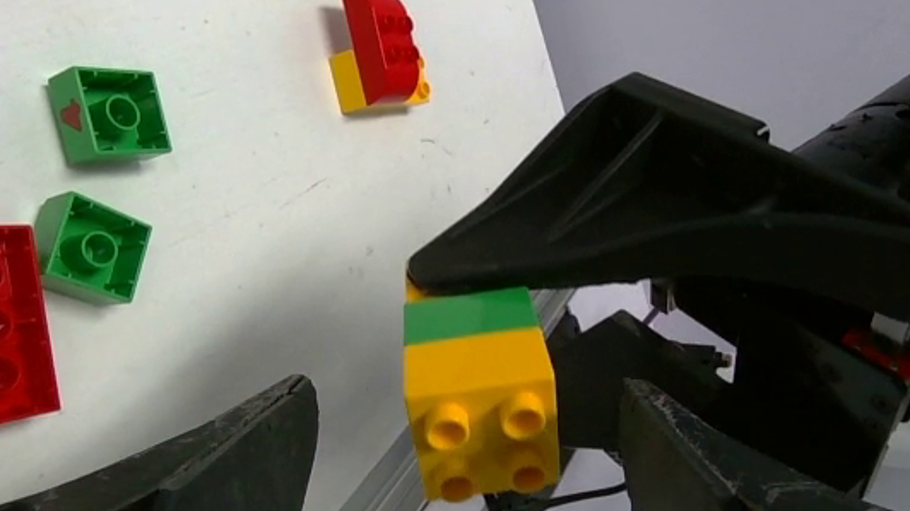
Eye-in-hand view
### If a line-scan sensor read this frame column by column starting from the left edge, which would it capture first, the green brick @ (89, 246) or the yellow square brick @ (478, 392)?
the green brick

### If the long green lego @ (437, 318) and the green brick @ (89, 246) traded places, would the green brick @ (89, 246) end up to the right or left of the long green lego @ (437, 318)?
right

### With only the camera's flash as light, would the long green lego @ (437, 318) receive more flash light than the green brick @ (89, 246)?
yes

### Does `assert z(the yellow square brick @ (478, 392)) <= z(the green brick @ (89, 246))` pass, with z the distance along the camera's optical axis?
yes

